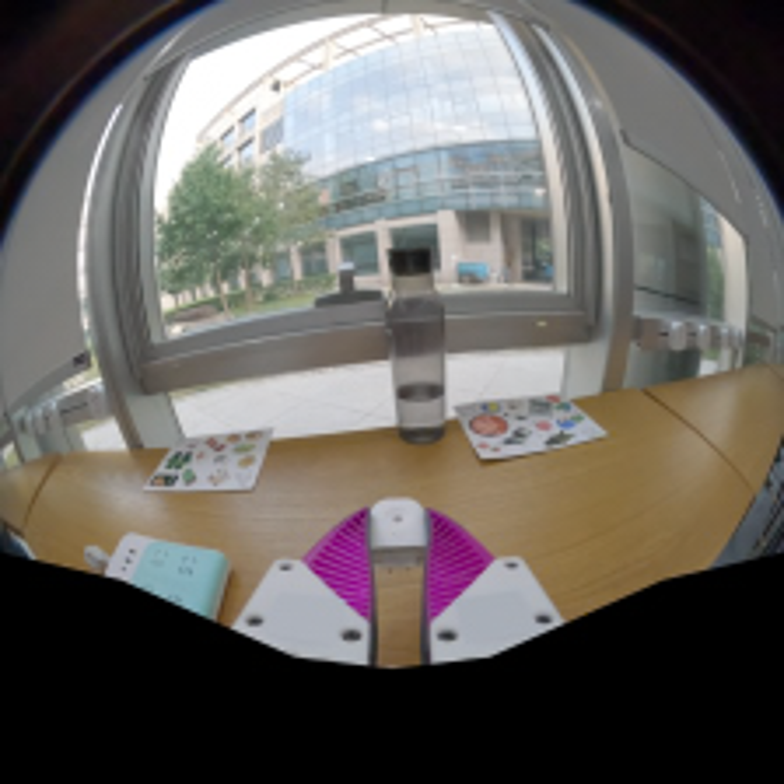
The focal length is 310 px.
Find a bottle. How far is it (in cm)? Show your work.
Pixel: (414, 313)
Opposite edges: (390, 346), (442, 346)
Apparent span = 442 − 390 = 52 px
Actual span ≈ 6.4 cm
Distance from the camera = focal length × actual span / apparent span = 310 × 6.4 / 52 = 38.2 cm
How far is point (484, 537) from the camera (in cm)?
25.9
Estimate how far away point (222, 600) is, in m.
0.196
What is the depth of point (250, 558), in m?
0.249
